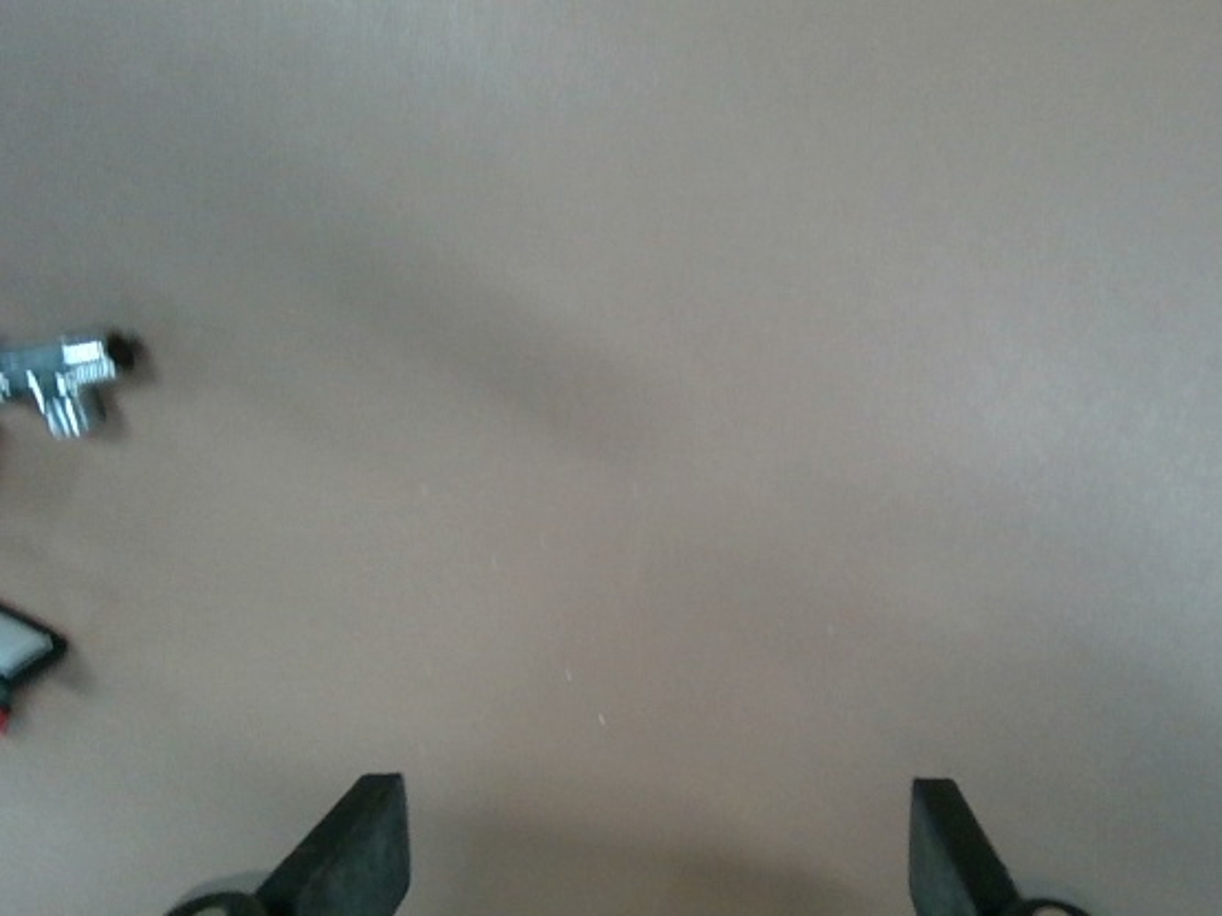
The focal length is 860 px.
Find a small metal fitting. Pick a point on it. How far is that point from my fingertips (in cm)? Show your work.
Where the fingertips would meet: pixel (657, 825), depth ≈ 16.4 cm
Small metal fitting: pixel (56, 373), depth ≈ 32.7 cm
Ahead = object depth − fingertip depth = 32.7 − 16.4 = 16.3 cm
Right of the fingertips ≈ -24.3 cm
Down from the fingertips ≈ -11.2 cm
Total distance = √(ahead² + right² + down²) = √(16.3² + (-24.3)² + (-11.2)²) = 31.3 cm
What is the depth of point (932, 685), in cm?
37.3
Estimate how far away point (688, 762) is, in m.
0.39
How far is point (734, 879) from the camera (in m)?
0.40
